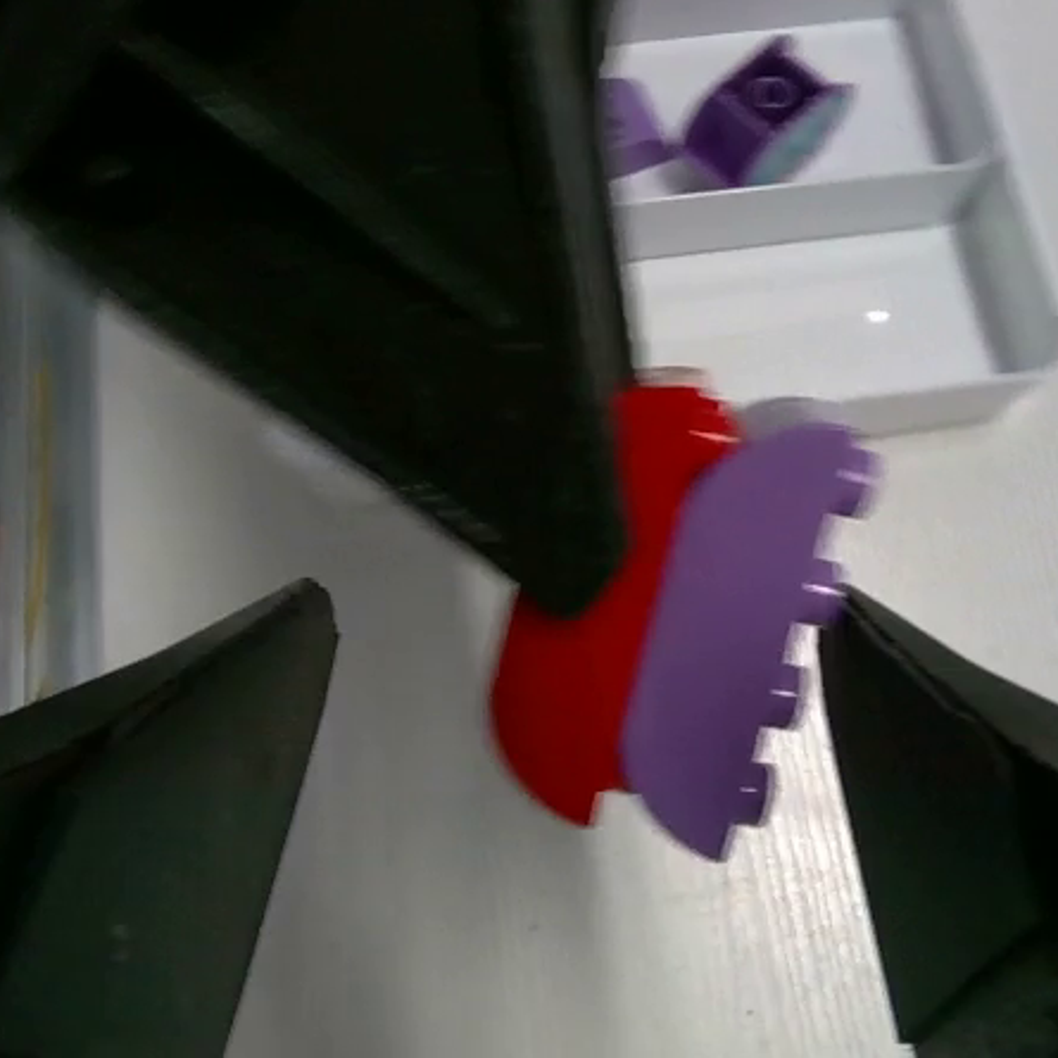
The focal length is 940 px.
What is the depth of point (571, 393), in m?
0.110
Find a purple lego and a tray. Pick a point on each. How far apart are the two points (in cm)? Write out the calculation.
Purple lego: at (769, 117), depth ≈ 33.3 cm
Tray: at (876, 284), depth ≈ 36.1 cm
Difference across the image ≈ 7.0 cm
Depth difference = 36.1 − 33.3 = 2.8 cm
Total distance = √(difference across the image² + depth difference²) = √(7.0² + 2.8²) = 7.5 cm
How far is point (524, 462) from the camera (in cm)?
11.2
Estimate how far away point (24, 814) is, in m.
0.074
